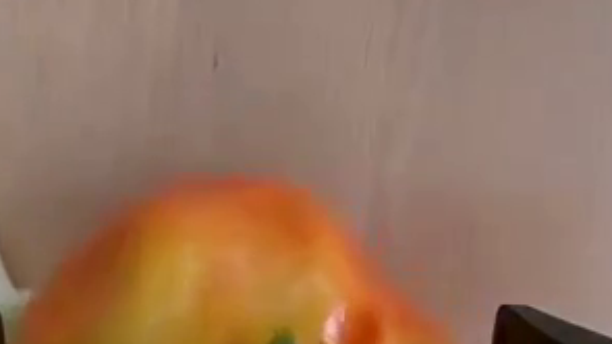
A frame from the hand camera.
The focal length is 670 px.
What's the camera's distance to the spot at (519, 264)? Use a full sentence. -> The depth of the spot at (519, 264) is 15.7 centimeters.
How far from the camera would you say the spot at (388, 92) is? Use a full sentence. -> The distance from the camera to the spot at (388, 92) comes out to 15.5 centimeters.
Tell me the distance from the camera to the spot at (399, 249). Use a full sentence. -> Looking through the camera, the spot at (399, 249) is about 15.6 centimeters away.
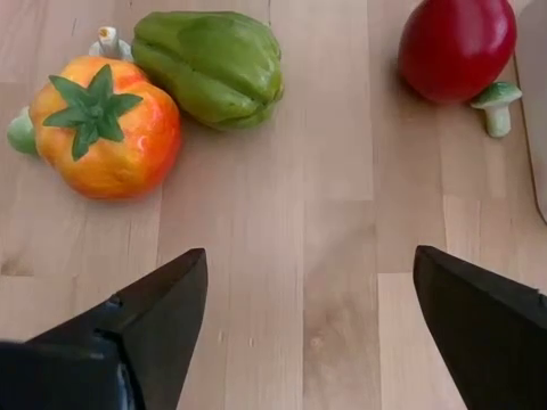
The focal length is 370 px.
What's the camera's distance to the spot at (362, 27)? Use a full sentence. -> The depth of the spot at (362, 27) is 28.2 centimeters.
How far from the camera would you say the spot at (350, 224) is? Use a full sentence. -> The distance from the camera to the spot at (350, 224) comes out to 24.7 centimeters.
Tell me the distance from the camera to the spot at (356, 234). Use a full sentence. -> Looking through the camera, the spot at (356, 234) is about 24.6 centimeters away.
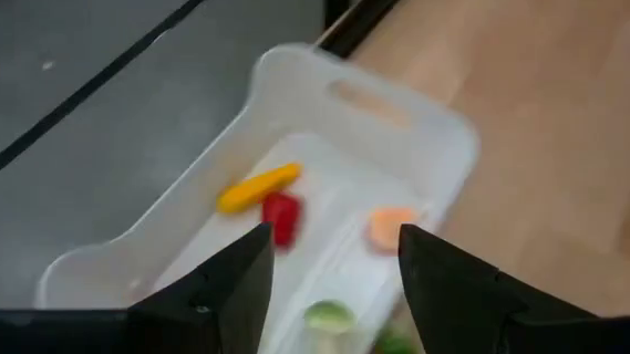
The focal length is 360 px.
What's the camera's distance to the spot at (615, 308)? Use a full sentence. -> The depth of the spot at (615, 308) is 21.8 centimeters.
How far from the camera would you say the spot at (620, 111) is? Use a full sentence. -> The distance from the camera to the spot at (620, 111) comes out to 28.7 centimeters.
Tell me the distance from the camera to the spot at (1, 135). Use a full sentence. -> Looking through the camera, the spot at (1, 135) is about 118.7 centimeters away.
